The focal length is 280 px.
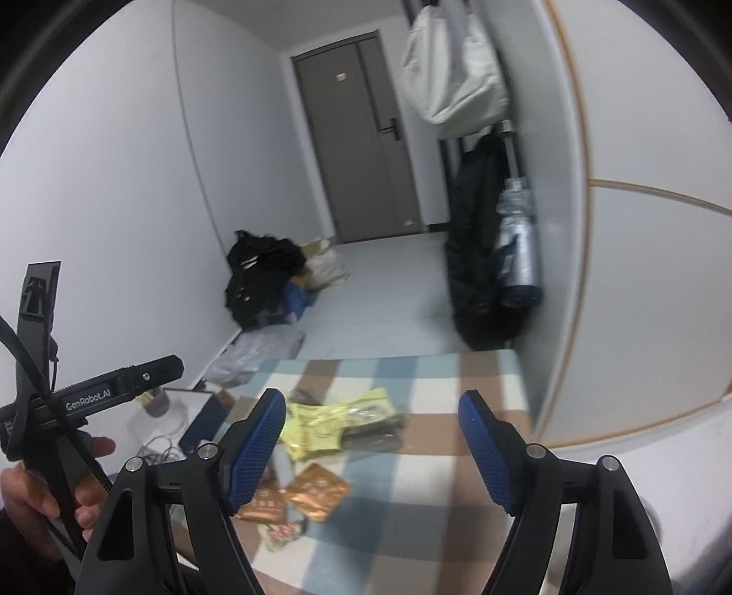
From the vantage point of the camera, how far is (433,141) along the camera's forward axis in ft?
6.434

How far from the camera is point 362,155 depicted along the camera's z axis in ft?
7.088

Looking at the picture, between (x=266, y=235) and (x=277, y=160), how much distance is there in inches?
27.41

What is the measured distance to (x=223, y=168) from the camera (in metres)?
1.249

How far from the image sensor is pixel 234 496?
2.44 inches

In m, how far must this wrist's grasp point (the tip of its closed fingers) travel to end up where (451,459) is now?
0.209

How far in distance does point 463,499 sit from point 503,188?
0.473 meters

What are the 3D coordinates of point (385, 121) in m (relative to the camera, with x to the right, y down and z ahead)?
(0.109, -1.637, 1.942)

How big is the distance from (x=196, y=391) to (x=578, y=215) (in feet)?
3.686

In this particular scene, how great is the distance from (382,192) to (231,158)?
1376 mm

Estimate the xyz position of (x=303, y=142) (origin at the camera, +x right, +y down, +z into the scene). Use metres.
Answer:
(-0.617, -1.547, 2.100)

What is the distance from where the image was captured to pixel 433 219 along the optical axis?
2370 mm

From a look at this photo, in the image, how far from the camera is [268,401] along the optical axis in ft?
0.333

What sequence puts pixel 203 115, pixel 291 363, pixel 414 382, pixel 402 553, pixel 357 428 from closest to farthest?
pixel 402 553
pixel 357 428
pixel 414 382
pixel 291 363
pixel 203 115

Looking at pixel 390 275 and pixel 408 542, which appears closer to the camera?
pixel 408 542

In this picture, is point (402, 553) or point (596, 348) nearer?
point (402, 553)

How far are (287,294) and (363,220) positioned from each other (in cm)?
137.9

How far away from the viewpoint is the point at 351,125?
2.014m

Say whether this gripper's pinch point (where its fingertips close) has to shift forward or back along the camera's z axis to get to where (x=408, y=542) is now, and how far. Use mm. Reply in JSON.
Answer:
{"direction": "forward", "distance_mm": 77}

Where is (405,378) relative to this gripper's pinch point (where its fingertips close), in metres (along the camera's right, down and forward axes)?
(0.046, 0.052, 0.273)

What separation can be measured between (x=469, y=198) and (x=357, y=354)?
831 millimetres

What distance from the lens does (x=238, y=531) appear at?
231mm

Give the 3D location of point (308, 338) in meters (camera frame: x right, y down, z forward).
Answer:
(-0.308, 0.103, 1.333)

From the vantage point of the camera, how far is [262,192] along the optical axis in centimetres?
162.4

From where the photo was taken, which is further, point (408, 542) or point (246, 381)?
point (246, 381)

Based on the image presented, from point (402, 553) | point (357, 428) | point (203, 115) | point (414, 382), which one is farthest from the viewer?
point (203, 115)

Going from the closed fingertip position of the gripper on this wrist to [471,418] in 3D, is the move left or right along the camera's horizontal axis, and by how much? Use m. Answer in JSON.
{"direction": "right", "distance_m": 0.037}
